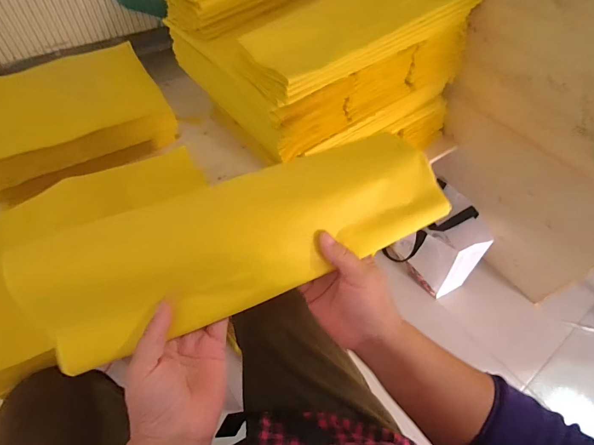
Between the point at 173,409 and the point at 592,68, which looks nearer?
the point at 173,409

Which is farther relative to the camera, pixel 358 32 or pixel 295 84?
pixel 358 32

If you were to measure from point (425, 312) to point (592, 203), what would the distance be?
1.764 ft

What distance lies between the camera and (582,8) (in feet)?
1.392

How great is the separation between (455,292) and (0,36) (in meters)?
1.293

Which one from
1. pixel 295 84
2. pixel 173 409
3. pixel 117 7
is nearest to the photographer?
pixel 173 409

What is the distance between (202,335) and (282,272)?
3.69 inches

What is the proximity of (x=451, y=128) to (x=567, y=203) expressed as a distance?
0.285 meters

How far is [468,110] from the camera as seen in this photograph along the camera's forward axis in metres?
0.708

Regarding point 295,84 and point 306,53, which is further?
point 306,53

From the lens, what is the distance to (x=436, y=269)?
921mm

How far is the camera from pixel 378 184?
1.051ft

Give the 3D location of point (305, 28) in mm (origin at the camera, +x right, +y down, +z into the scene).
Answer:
(12, -278, 488)

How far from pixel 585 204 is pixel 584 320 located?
0.574 meters

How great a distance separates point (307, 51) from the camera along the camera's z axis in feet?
1.542

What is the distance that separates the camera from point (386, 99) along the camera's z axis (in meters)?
0.589

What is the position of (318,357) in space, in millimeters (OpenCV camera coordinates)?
(28, 172, 432)

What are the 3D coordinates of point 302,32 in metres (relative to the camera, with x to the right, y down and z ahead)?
(0.008, -0.269, 0.484)

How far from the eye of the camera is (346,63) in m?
0.445

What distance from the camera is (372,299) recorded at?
293mm

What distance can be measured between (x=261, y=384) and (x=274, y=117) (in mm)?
369

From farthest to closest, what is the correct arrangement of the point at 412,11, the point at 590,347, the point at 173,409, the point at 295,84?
the point at 590,347 → the point at 412,11 → the point at 295,84 → the point at 173,409

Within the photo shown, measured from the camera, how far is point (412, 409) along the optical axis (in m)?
0.291
